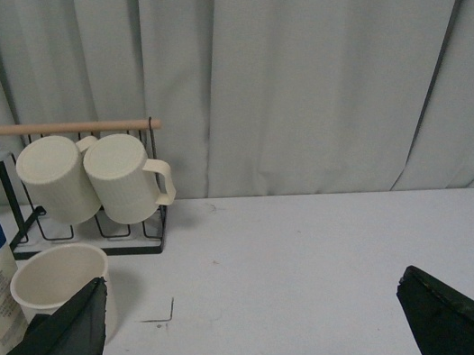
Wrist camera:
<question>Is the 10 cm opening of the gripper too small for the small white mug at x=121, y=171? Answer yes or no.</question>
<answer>no</answer>
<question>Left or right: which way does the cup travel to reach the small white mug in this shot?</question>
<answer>right</answer>
